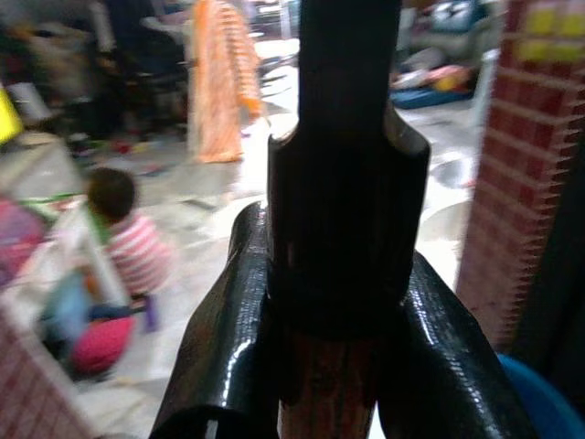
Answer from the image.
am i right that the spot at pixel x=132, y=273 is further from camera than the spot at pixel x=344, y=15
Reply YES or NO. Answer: YES
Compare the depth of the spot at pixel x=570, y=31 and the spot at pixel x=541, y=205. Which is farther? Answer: It's the spot at pixel x=541, y=205.
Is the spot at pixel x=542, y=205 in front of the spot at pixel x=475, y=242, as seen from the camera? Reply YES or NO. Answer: YES
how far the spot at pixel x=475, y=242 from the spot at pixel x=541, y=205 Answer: About 198 millimetres, straight-line.
